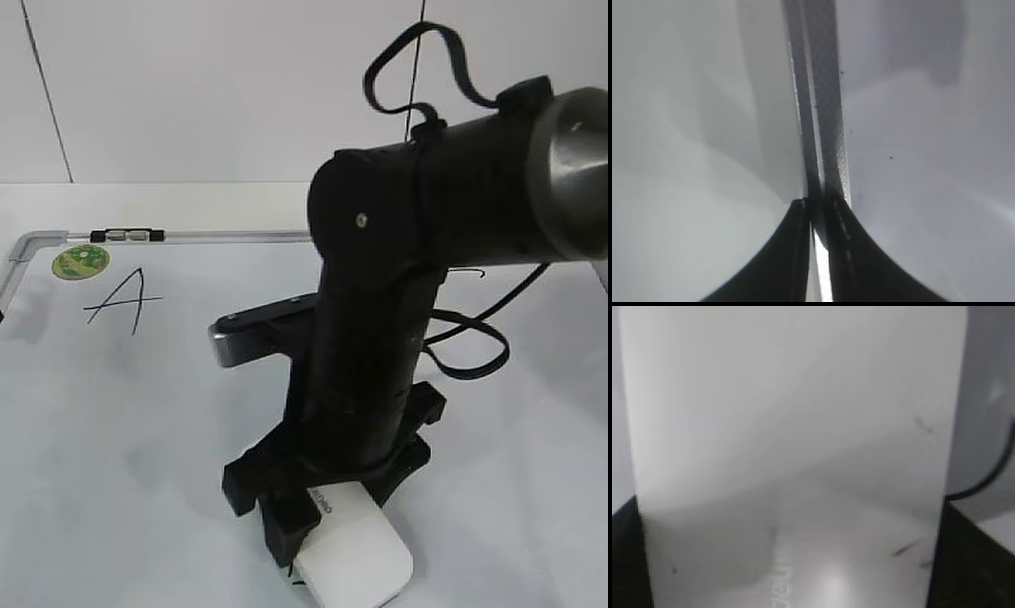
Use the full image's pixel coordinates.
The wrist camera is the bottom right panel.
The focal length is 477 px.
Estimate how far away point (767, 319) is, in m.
0.083
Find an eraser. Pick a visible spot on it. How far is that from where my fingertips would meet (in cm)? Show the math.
Where the fingertips would meet: pixel (784, 520), depth ≈ 12.1 cm
Eraser: pixel (790, 429), depth ≈ 8.9 cm
Forward = object depth - fingertip depth = 8.9 - 12.1 = -3.2 cm
Right of the fingertips ≈ 0.2 cm
Down from the fingertips ≈ -2.4 cm
Straight-line distance = sqrt(forward^2 + right^2 + down^2) = sqrt((-3.2)^2 + 0.2^2 + (-2.4)^2) = 4.0 cm
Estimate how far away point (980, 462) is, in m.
0.120
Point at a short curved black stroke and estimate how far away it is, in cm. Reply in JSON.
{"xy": [996, 472], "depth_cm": 12.0}
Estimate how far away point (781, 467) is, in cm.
9.2
